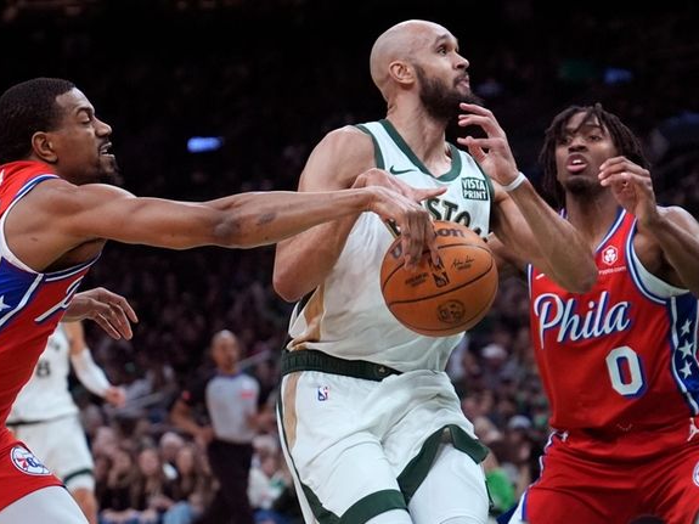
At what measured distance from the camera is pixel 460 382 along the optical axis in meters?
14.5

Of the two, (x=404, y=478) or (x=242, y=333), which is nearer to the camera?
(x=404, y=478)

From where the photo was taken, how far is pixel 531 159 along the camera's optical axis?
21958 mm

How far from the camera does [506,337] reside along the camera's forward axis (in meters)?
15.3

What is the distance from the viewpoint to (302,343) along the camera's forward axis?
16.5 ft

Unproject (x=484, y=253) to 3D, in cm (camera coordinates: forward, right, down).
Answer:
(463, 46, -3)

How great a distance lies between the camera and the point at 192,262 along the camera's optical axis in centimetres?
2203

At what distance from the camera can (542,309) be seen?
5531 millimetres

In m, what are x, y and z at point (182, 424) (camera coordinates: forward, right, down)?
(12.12, -1.49, 1.45)

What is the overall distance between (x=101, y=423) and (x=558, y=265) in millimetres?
11730

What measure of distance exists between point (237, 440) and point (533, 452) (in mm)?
2740

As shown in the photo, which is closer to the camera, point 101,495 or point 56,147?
point 56,147

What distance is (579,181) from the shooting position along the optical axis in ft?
18.6

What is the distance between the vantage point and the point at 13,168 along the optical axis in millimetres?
4737

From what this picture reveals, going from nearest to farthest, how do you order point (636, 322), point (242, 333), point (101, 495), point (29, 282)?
point (29, 282) < point (636, 322) < point (101, 495) < point (242, 333)

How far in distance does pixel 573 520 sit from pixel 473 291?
126 centimetres

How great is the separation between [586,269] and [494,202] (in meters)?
0.51

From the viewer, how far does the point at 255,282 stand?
20.3m

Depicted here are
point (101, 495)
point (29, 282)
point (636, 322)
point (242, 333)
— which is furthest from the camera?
point (242, 333)

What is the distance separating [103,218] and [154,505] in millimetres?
8101

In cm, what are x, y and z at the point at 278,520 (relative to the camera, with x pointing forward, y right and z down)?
(1108, -58, 212)

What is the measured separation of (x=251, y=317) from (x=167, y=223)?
15.1m
